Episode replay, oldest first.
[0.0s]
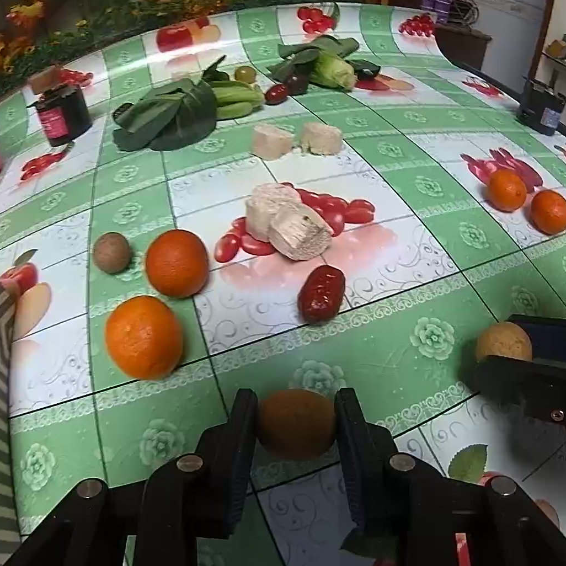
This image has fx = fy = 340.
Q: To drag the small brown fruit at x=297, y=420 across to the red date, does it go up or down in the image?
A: up
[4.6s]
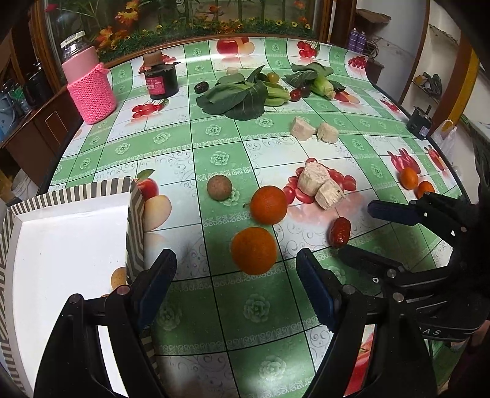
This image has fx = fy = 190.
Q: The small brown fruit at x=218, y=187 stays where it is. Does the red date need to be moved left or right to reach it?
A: left
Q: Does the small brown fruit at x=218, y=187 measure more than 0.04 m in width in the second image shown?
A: no
